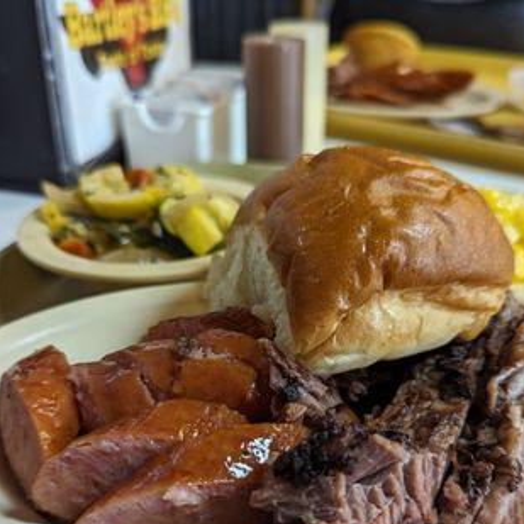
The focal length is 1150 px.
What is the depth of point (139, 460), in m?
0.354
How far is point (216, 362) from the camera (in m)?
0.375
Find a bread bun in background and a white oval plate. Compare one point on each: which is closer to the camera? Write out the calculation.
Bread bun in background: at (363, 258), depth ≈ 38.1 cm
White oval plate: at (117, 270), depth ≈ 47.0 cm
Comparison: 38.1 < 47.0
Closer: bread bun in background
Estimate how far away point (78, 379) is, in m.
0.374
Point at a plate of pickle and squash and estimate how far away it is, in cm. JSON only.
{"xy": [133, 224], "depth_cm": 52.3}
